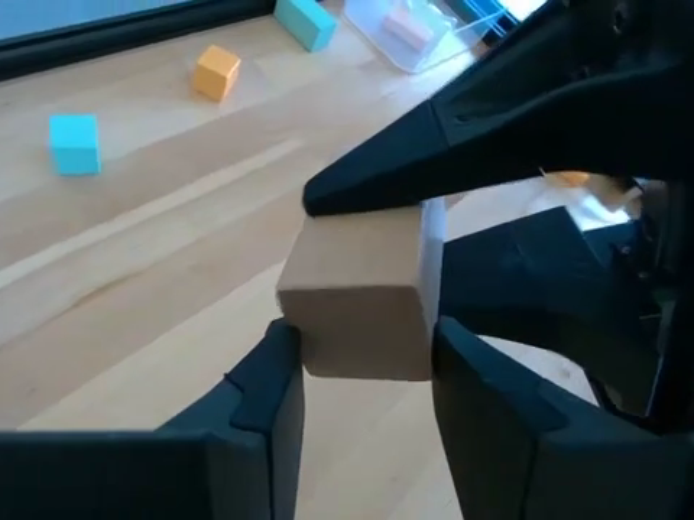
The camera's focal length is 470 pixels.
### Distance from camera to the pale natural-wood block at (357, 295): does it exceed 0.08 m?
Yes.

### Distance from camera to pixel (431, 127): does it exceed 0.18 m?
No.

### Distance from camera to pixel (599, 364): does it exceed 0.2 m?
No.

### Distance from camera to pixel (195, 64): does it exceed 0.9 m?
No.

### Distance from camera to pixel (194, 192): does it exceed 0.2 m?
Yes.

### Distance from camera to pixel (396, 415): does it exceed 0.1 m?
Yes.

